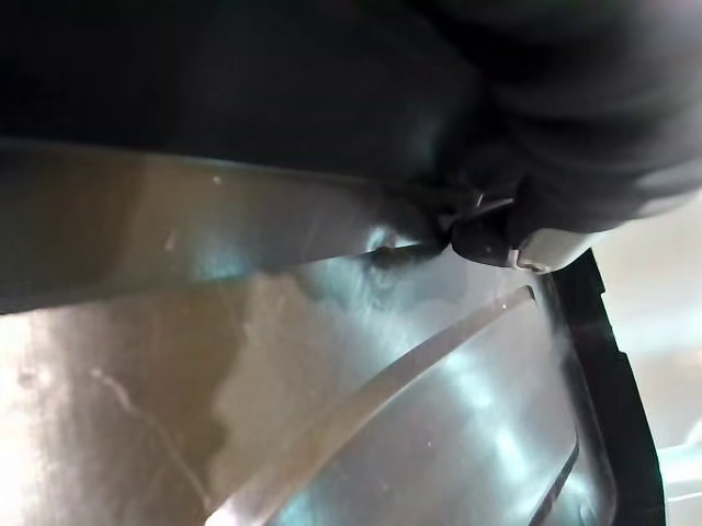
**Question:** Could you estimate how far point column 479, row 382 is from the camera, in cm? Digits only.
**Answer:** 12.4

**Question:** For this photo, is point column 402, row 208 or point column 276, row 496 closer to the camera?
**Answer:** point column 276, row 496

**Question:** Is point column 540, row 403 or point column 301, row 498 the nearer one?
**Answer:** point column 301, row 498

**Question:** Is point column 440, row 153 more remote from the camera than point column 41, row 192?
**Answer:** yes

**Question:** Give an estimate of the distance between point column 276, row 496 and point column 440, row 153. (in cm) Digits only.
**Answer:** 9.1

